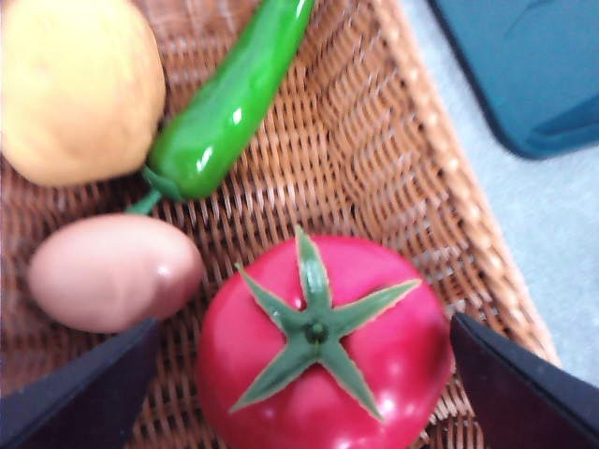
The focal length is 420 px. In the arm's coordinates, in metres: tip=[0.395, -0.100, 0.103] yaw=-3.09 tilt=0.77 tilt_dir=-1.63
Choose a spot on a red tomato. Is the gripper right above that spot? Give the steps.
Red tomato: pixel (400, 351)
Going straight down, the gripper lands at: (310, 327)
Gap right in the image ≈ 0.026 m
Gap up in the image ≈ -0.006 m
Image right, in the arm's axes = (cos(yaw), sin(yaw)) = (cos(-3.09), sin(-3.09)) = (-0.999, -0.052)
Image up, in the arm's axes = (-sin(yaw), cos(yaw)) = (0.052, -0.999)
Move = gap right × image right + gap up × image up = 0.026 × (-0.999, -0.052) + (-0.006) × (0.052, -0.999) = (-0.026, 0.005) m
Goal = tip + move = (0.395, -0.100) + (-0.026, 0.005) = (0.369, -0.095) m
Length of the move = √((-0.026)² + 0.005²) = 0.026 m
Lined up (within 0.02 m)? 0.026 ≥ 0.02, so no
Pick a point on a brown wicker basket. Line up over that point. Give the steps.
Brown wicker basket: pixel (354, 154)
Going straight down, the gripper lands at: (310, 327)
Gap right in the image ≈ 0.028 m
Gap up in the image ≈ 0.092 m
Image right, in the arm's axes = (cos(yaw), sin(yaw)) = (cos(-3.09), sin(-3.09)) = (-0.999, -0.052)
Image up, in the arm's axes = (-sin(yaw), cos(yaw)) = (0.052, -0.999)
Move = gap right × image right + gap up × image up = 0.028 × (-0.999, -0.052) + 0.092 × (0.052, -0.999) = (-0.023, -0.093) m
Goal = tip + move = (0.395, -0.100) + (-0.023, -0.093) = (0.372, -0.193) m
Length of the move = √((-0.023)² + (-0.093)²) = 0.096 m
Already lined up (within 0.02 m)? 0.096 ≥ 0.02, so no
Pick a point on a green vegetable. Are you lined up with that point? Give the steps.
Green vegetable: pixel (197, 149)
Going straight down, the gripper lands at: (310, 327)
Gap right in the image ≈ -0.043 m
Gap up in the image ≈ 0.078 m
Image right, in the arm's axes = (cos(yaw), sin(yaw)) = (cos(-3.09), sin(-3.09)) = (-0.999, -0.052)
Image up, in the arm's axes = (-sin(yaw), cos(yaw)) = (0.052, -0.999)
Move = gap right × image right + gap up × image up = -0.043 × (-0.999, -0.052) + 0.078 × (0.052, -0.999) = (0.047, -0.076) m
Goal = tip + move = (0.395, -0.100) + (0.047, -0.076) = (0.442, -0.176) m
Length of the move = √(0.047² + (-0.076)²) = 0.089 m
Lined up (within 0.02 m)? 0.089 ≥ 0.02, so no
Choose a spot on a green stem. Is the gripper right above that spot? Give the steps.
Green stem: pixel (144, 206)
Going straight down, the gripper lands at: (310, 327)
Gap right in the image ≈ -0.064 m
Gap up in the image ≈ 0.057 m
Image right, in the arm's axes = (cos(yaw), sin(yaw)) = (cos(-3.09), sin(-3.09)) = (-0.999, -0.052)
Image up, in the arm's axes = (-sin(yaw), cos(yaw)) = (0.052, -0.999)
Move = gap right × image right + gap up × image up = -0.064 × (-0.999, -0.052) + 0.057 × (0.052, -0.999) = (0.067, -0.054) m
Goal = tip + move = (0.395, -0.100) + (0.067, -0.054) = (0.462, -0.154) m
Length of the move = √(0.067² + (-0.054)²) = 0.086 m
Lined up (within 0.02 m)? 0.086 ≥ 0.02, so no
